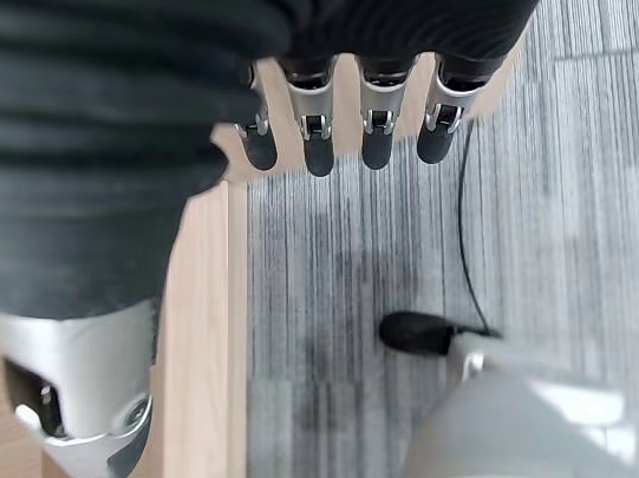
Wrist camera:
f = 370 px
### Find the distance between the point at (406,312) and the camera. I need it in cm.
Approx. 60.6 cm

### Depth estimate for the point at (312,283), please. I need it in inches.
Approx. 25.5 in

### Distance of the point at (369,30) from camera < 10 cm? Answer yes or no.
Yes

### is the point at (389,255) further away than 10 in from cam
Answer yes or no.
Yes

